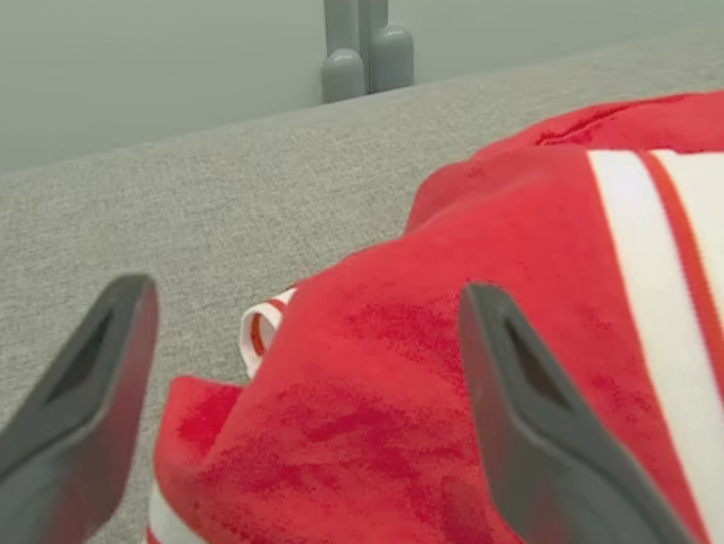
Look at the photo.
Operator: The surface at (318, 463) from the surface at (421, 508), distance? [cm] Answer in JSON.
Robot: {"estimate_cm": 1.7}
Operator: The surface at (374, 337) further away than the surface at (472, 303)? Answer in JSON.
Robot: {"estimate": true}
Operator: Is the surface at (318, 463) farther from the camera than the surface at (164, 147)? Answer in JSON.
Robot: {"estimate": false}
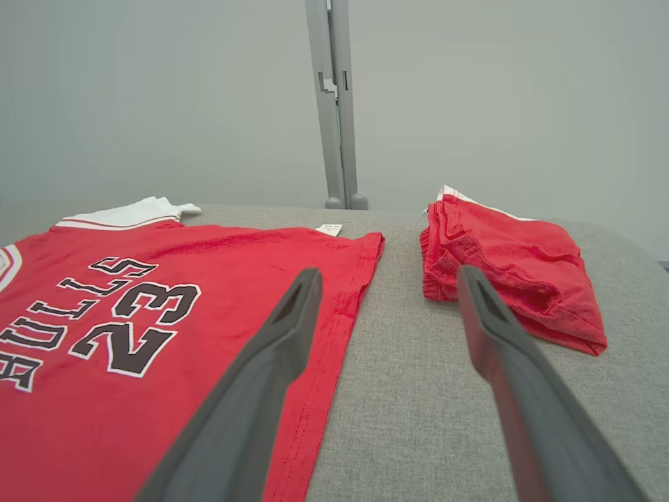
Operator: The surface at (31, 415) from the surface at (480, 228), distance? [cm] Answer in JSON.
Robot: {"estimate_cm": 36.8}
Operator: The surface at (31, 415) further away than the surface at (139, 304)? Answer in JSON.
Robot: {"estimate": false}
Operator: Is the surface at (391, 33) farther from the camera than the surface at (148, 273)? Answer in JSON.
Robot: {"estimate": true}
